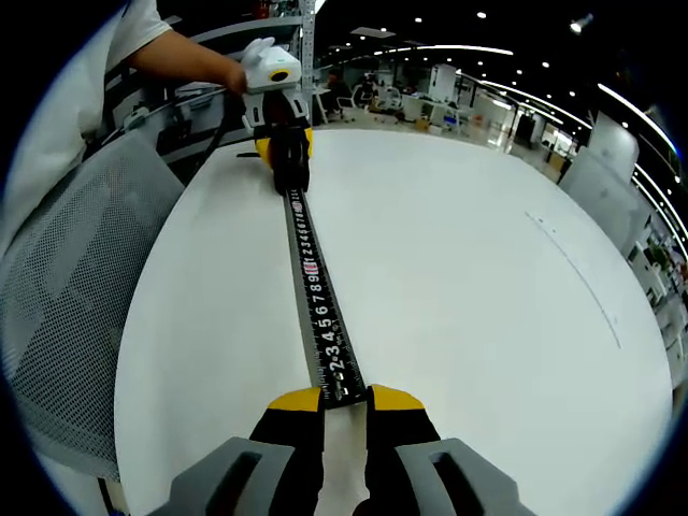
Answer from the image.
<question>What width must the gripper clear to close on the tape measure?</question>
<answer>about 28mm</answer>
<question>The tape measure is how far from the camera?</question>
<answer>about 146mm</answer>
